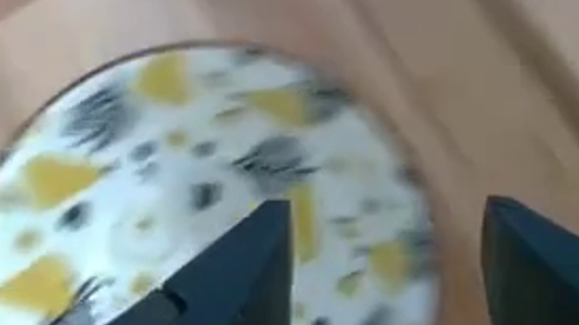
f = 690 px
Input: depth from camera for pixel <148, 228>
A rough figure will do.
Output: About 7 in.
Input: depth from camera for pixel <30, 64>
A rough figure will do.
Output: About 10 in.
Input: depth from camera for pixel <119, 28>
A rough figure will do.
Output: About 10 in.
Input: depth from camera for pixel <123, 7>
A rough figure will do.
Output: About 10 in.
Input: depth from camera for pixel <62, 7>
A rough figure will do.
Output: About 10 in.
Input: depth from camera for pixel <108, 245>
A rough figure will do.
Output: About 7 in.
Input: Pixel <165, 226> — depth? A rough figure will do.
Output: It's roughly 7 in from the lens.
